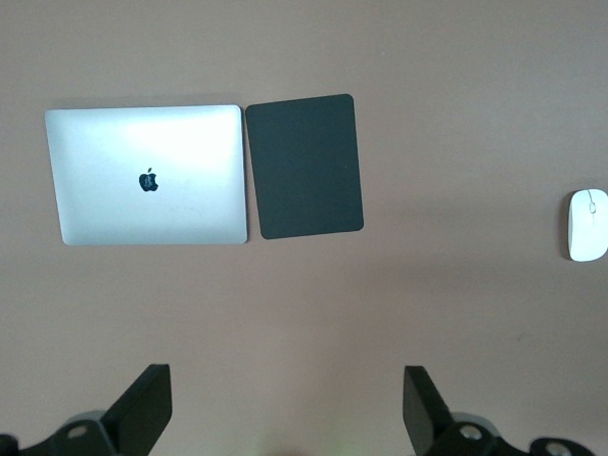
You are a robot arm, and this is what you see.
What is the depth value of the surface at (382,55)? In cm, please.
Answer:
58.2cm
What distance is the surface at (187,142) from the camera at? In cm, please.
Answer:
61.1cm
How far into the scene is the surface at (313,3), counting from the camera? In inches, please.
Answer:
22.6in
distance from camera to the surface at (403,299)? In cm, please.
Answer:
64.7cm
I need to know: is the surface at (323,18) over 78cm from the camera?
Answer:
no
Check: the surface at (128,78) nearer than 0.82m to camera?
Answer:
yes
